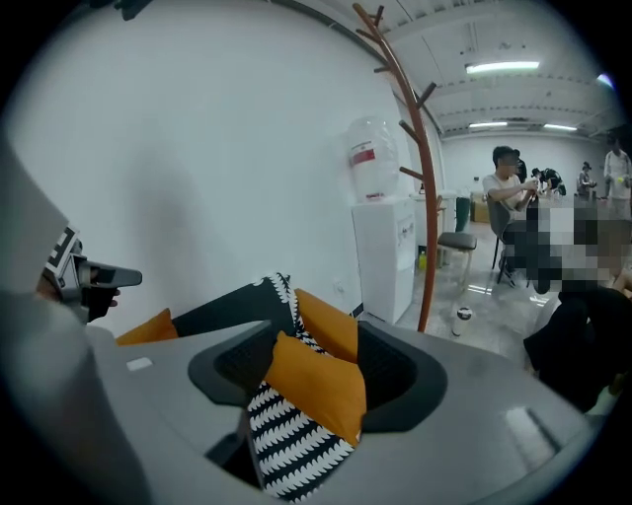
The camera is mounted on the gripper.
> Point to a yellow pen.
not in this picture
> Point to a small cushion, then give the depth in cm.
column 317, row 386, 28 cm
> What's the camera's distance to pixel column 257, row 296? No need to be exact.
~53 cm
